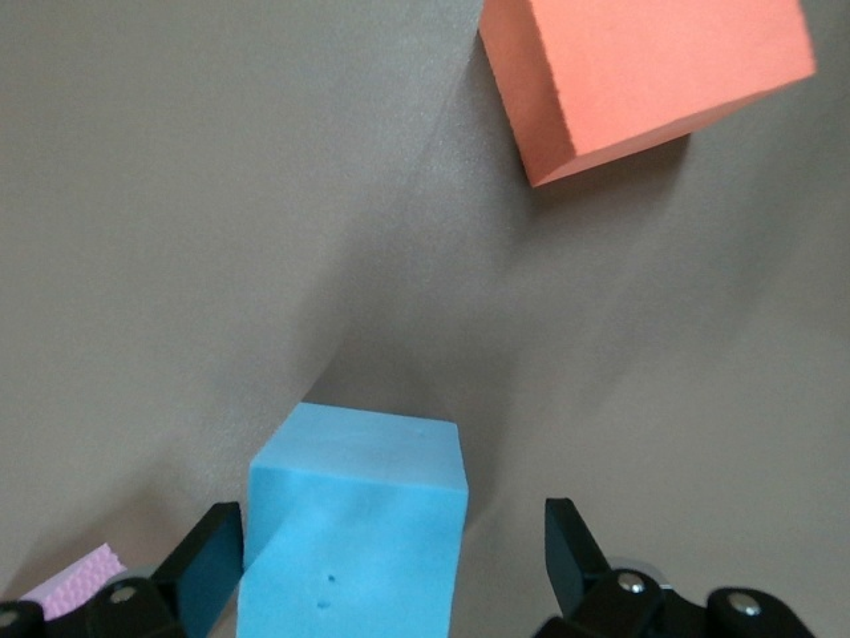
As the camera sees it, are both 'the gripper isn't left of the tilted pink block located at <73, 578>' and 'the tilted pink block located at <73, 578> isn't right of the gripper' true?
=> yes
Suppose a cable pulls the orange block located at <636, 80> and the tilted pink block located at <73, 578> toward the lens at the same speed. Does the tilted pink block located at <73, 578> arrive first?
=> no
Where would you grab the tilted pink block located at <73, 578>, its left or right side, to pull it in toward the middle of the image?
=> right
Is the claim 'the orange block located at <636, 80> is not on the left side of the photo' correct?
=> yes
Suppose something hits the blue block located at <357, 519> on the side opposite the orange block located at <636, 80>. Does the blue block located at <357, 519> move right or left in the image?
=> right
